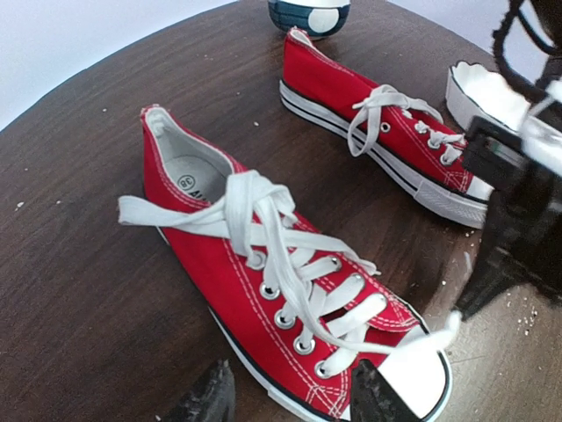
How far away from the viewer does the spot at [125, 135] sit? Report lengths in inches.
around 10.0 in

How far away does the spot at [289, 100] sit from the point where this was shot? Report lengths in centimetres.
around 27.0 cm

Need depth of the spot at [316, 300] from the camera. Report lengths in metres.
around 0.140 m

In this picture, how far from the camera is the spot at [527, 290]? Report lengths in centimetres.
around 19.9 cm

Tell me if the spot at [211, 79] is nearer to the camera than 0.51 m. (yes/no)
yes

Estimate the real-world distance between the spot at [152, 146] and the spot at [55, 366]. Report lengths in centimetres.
around 17.1 cm

